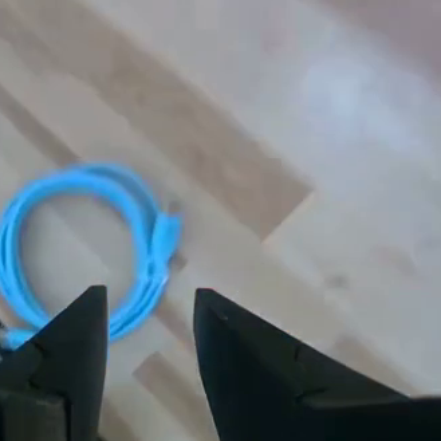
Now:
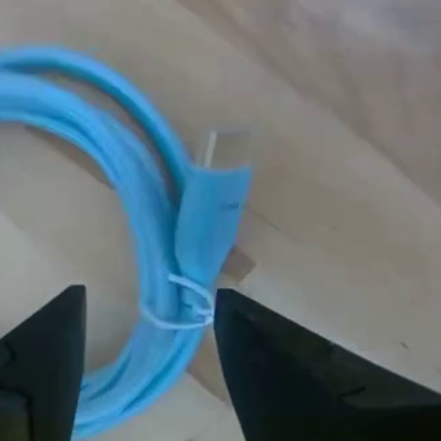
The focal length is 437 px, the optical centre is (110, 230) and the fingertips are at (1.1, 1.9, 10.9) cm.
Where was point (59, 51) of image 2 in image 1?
[109, 163]
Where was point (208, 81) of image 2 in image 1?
[167, 179]
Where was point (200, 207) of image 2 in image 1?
[162, 231]
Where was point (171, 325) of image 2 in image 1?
[145, 279]
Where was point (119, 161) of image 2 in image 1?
[132, 211]
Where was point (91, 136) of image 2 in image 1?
[120, 199]
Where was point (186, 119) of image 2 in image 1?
[158, 195]
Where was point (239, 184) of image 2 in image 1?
[178, 223]
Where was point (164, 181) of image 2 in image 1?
[148, 220]
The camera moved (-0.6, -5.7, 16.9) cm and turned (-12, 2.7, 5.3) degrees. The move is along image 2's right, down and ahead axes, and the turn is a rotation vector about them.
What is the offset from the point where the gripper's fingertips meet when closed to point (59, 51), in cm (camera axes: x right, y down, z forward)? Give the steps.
Same point in image 1: (109, 163)
Lens distortion: small, but the point shifts too little to triangulate reliably
Depth by eye: about 12.7 cm
Right of the camera = (x - centre x) * depth / focal length = (59 - 110) * 12.7 / 437 = -1.5 cm
Down from the camera = (y - centre y) * depth / focal length = (51 - 230) * 12.7 / 437 = -5.2 cm
From the fingertips = (right, down, depth) - fingertips = (-1.5, -5.2, 12.7) - (1.1, 1.9, 10.9) = (-2.6, -7.1, 1.8) cm
Between the fingers? no
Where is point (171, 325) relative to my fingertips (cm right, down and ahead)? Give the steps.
Same point in image 1: (145, 279)
Lens distortion: small
Without the rotation = (145, 279) rotated by (12, -2.7, -5.3) degrees = (124, 185)
Parallax in y = 185 - 325 = -140 px
Pixels from centre = 185 - 230 = -45 px
Depth = (focal length * move down - pixels from centre * move ahead) / parallax = (437 * (-5.7) - (-45) * 16.9) / (-140) = (-2490.9 - (-760.5)) / (-140) = -1730.4 / (-140) = 12.4 cm
Right of the camera = (x - centre x) * depth / focal length = (171 - 110) * 12.4 / 437 = 1.7 cm
Down from the camera = (y - centre y) * depth / focal length = (325 - 230) * 12.4 / 437 = 2.7 cm
From the fingertips = (right, down, depth) - fingertips = (1.7, 2.7, 12.4) - (1.1, 1.9, 10.9) = (0.6, 0.8, 1.5) cm
Between the fingers? maybe
